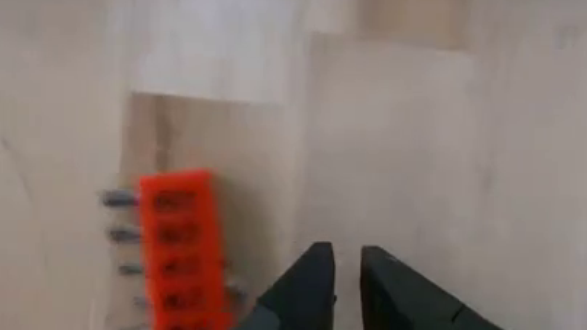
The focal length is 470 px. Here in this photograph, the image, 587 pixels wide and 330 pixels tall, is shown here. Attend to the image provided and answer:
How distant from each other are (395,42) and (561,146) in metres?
0.06

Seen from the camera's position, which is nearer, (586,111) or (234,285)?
(234,285)

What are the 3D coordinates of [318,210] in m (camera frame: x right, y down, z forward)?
(0.007, 0.012, 0.120)

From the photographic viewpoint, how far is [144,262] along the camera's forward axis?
112mm

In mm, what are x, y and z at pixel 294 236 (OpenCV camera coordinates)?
(0, 18, 118)

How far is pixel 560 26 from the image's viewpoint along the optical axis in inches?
5.27

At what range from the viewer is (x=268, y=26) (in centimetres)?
12.2

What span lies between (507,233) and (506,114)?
1.29 inches

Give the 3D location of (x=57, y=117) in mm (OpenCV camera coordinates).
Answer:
(-56, -11, 113)

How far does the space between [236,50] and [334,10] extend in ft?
0.09

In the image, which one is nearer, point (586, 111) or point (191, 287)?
point (191, 287)

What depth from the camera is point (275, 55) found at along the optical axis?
122 millimetres

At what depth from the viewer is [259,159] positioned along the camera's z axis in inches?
4.67

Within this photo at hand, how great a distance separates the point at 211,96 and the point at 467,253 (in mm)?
79

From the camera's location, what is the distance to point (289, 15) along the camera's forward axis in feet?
0.40

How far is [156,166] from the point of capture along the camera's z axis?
0.12m

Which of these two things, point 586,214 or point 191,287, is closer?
point 191,287

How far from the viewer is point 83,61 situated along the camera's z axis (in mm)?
115

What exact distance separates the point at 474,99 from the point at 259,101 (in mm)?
59

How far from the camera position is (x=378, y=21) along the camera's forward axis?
12.6 cm
